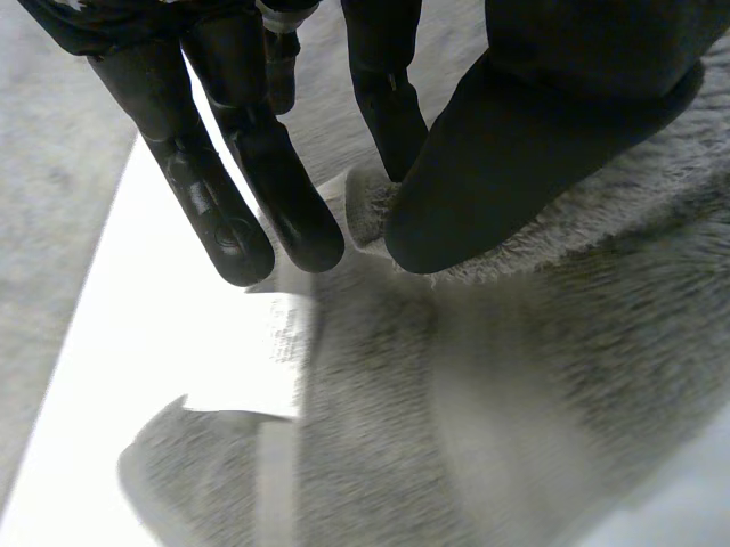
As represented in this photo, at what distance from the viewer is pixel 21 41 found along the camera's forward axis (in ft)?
2.021

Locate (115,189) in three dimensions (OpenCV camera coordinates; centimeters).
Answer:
(-37.4, -13.1, 66.5)

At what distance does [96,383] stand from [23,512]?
156mm

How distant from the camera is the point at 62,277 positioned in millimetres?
588

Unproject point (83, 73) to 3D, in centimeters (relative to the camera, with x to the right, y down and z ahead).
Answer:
(-42.7, -30.9, 67.1)

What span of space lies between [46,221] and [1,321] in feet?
0.461

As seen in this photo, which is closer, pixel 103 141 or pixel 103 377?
pixel 103 377

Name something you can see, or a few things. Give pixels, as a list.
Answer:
- towel (548, 365)
- white label (268, 354)

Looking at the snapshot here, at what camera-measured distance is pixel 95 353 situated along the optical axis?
1.548 ft

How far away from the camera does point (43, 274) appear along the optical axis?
0.574 meters

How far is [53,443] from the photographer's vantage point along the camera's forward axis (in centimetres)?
46.2

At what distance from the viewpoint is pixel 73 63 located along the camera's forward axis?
0.663m

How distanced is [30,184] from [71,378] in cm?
27.8

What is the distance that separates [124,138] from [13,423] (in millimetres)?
429

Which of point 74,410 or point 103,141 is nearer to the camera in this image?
point 74,410

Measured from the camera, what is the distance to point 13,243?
55.6 cm

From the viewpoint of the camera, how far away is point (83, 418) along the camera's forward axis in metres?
0.427
